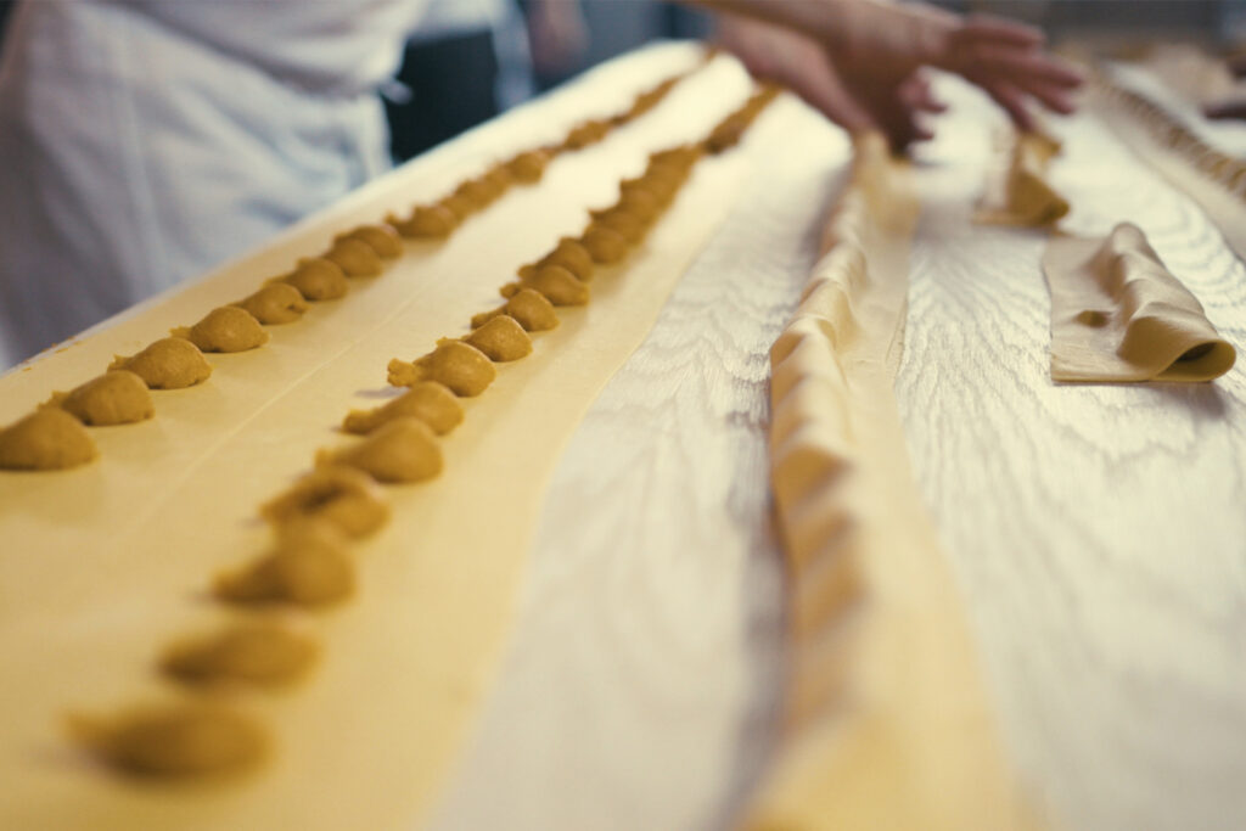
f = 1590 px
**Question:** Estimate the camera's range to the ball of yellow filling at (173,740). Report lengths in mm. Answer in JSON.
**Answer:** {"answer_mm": 321}

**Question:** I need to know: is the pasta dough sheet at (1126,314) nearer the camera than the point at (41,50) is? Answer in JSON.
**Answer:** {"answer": true}

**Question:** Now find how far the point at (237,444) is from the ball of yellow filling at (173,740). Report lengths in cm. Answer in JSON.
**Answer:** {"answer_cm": 12.4}

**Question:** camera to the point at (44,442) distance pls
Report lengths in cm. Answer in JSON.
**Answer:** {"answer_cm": 41.5}

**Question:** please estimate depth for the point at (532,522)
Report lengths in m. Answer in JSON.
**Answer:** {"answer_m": 0.390}

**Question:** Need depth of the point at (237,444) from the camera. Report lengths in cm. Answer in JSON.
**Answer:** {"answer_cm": 43.1}

